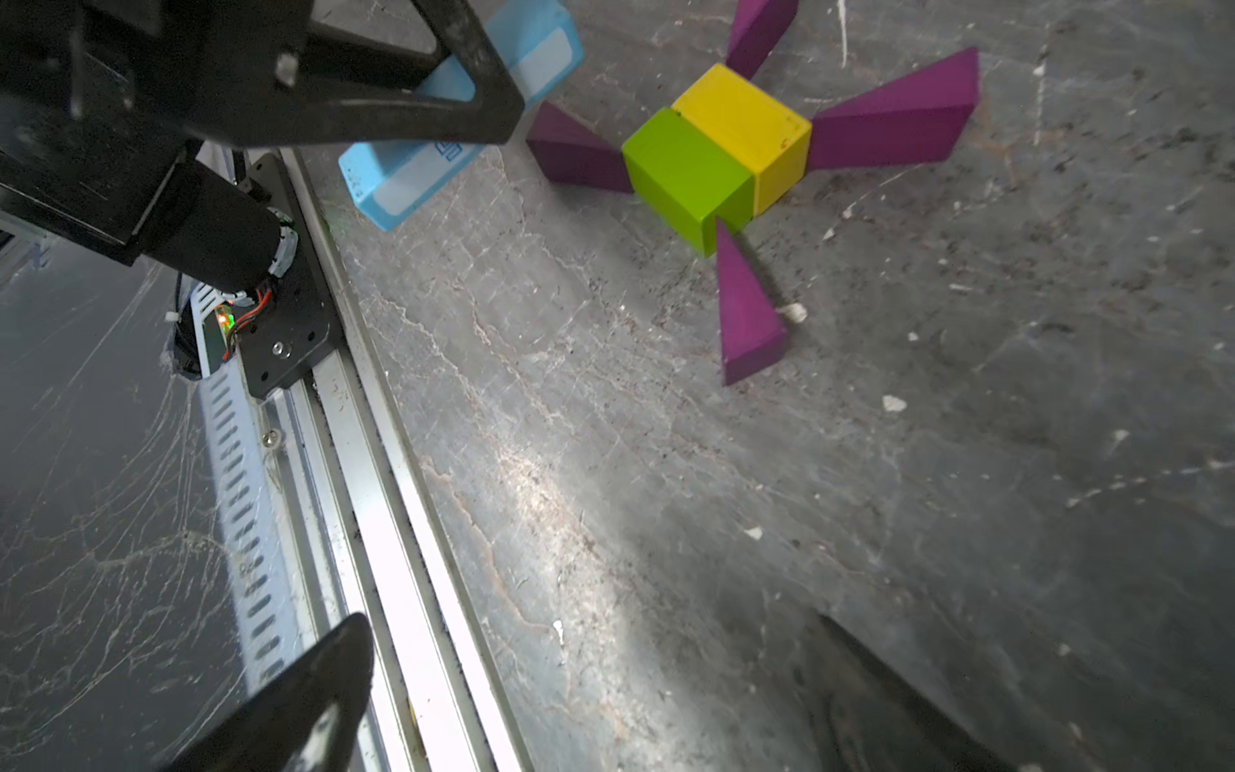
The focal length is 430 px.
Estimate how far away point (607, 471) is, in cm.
19.7
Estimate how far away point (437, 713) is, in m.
0.191
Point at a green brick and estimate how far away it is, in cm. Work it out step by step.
Pixel: (688, 178)
Edge pixels: (636, 132), (742, 227)
Span in pixels = √((742 - 636)² + (227 - 132)²) = 142 px
True span ≈ 6.5 cm
Distance = focal length · true span / span in pixels = 430 · 6.5 / 142 = 19.7 cm
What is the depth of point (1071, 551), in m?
0.141
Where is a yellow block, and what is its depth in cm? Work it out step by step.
Pixel: (756, 130)
Edge pixels: (705, 73), (794, 184)
Span in pixels = √((794 - 705)² + (184 - 73)²) = 142 px
True span ≈ 6.5 cm
Distance = focal length · true span / span in pixels = 430 · 6.5 / 142 = 19.7 cm
